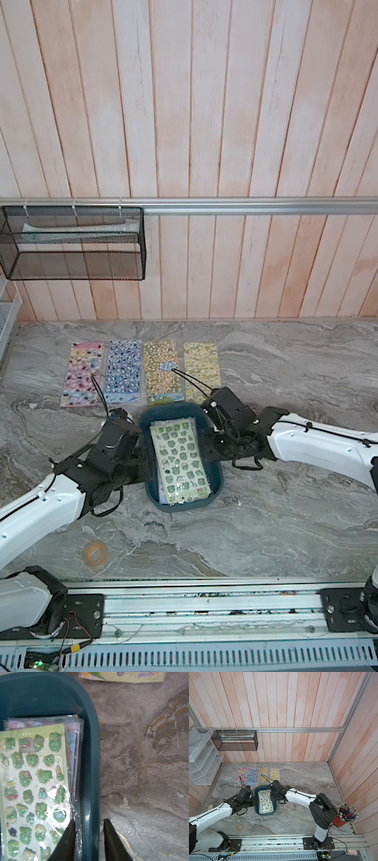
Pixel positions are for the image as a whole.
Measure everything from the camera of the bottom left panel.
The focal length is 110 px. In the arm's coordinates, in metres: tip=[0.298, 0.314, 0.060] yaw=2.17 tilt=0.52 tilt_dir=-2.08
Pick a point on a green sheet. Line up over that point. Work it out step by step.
Green sheet: pixel (32, 778)
Spot straight below the gripper: (100, 806)
Error right in the image ≈ -0.071 m
Error up in the image ≈ 0.035 m
Image right, in the arm's axes = (cos(yaw), sin(yaw)) = (cos(2.17), sin(2.17)) = (-0.564, 0.826)
Image up, in the arm's axes = (-sin(yaw), cos(yaw)) = (-0.826, -0.564)
Move = error right × image right + error up × image up = -0.071 × (-0.564, 0.826) + 0.035 × (-0.826, -0.564) = (0.011, -0.078) m
Target = tip + move = (0.298, 0.314) + (0.011, -0.078) = (0.309, 0.236) m
Distance to move = √(0.011² + (-0.078)²) = 0.079 m
Lined up already (within 0.02 m)? 0.079 ≥ 0.02, so no
